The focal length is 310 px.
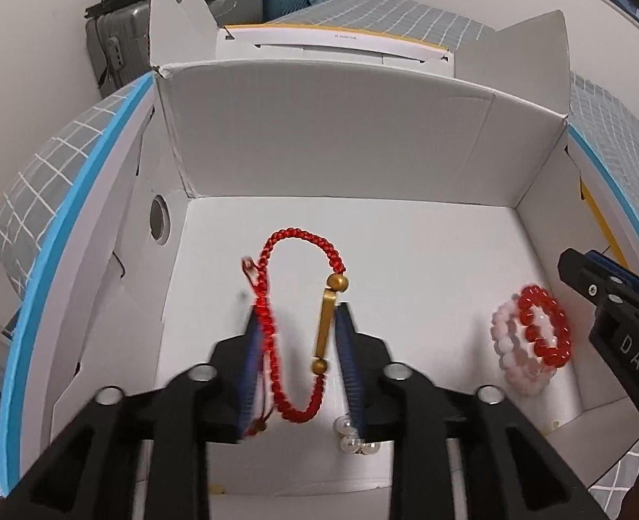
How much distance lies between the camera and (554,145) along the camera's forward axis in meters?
0.212

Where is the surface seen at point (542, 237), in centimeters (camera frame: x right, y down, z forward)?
(21.8, -1.8, 24.6)

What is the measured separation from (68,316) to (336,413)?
152 mm

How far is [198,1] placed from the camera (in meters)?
0.215

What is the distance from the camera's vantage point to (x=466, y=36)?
0.715m

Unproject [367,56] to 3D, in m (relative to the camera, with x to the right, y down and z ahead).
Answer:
(0.070, -0.276, 0.357)

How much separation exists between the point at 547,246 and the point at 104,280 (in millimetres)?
339

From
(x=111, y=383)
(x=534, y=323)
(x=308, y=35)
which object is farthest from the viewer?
(x=308, y=35)

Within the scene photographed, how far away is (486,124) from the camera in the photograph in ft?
0.662

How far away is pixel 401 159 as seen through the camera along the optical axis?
23.1 centimetres

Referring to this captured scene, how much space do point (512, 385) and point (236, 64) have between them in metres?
0.287

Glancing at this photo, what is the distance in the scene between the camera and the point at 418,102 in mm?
188

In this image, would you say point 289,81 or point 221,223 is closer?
point 289,81

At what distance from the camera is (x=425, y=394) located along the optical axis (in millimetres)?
71

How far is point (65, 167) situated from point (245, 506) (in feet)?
1.165

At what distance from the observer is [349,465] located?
15.5cm

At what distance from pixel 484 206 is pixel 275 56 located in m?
0.315

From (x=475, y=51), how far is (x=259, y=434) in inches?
18.96

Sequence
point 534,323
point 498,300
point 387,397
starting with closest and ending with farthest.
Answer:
point 387,397, point 534,323, point 498,300

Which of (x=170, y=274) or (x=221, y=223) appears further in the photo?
(x=221, y=223)

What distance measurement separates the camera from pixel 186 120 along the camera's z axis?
184 mm

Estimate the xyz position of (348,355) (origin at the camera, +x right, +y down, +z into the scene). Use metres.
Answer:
(0.009, 0.029, 0.092)
